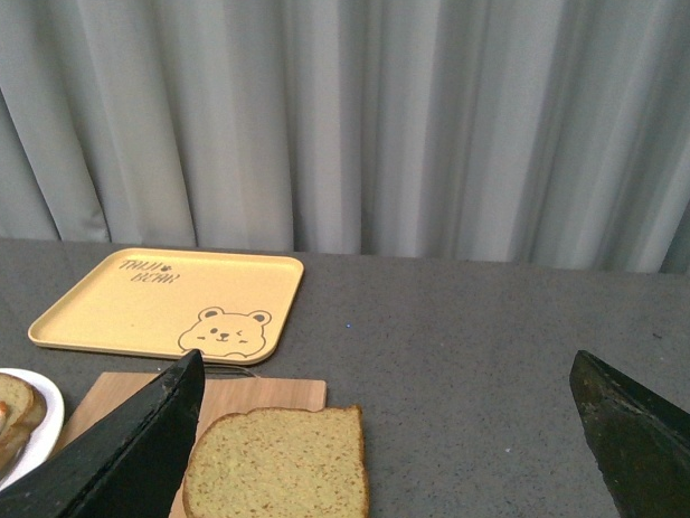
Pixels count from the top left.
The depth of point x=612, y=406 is nine centimetres.
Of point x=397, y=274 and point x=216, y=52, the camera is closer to point x=216, y=52.
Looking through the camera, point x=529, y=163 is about sixty-three centimetres away.
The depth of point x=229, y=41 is fifty-six centimetres.
